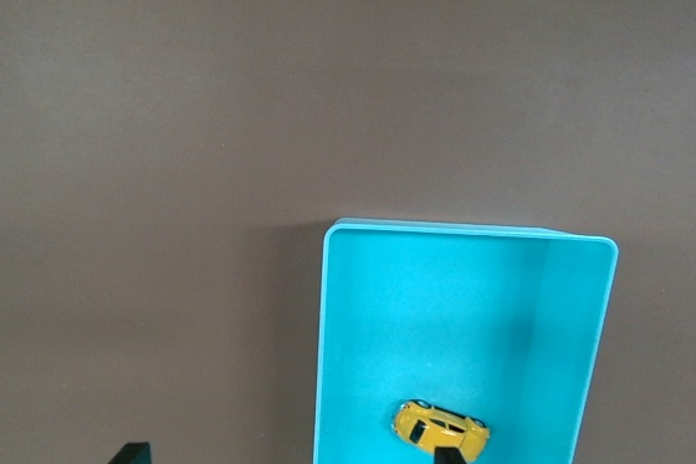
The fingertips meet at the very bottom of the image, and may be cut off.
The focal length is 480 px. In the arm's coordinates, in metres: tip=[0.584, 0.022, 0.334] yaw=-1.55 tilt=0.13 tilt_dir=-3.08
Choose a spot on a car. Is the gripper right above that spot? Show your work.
Car: at (440, 429)
Going straight down, the gripper lands at: (312, 261)
Error right in the image ~ 0.130 m
Error up in the image ~ -0.174 m
Image right, in the arm's axes = (cos(yaw), sin(yaw)) = (cos(-1.55), sin(-1.55)) = (0.021, -1.000)
Image up, in the arm's axes = (-sin(yaw), cos(yaw)) = (1.000, 0.021)
Move = error right * image right + error up * image up = 0.130 * (0.021, -1.000) + (-0.174) * (1.000, 0.021) = (-0.171, -0.134) m
Target = tip + move = (0.584, 0.022) + (-0.171, -0.134) = (0.413, -0.112) m
Length of the move = sqrt((-0.171)**2 + (-0.134)**2) = 0.217 m
Lined up (within 0.02 m)? 0.217 >= 0.02, so no
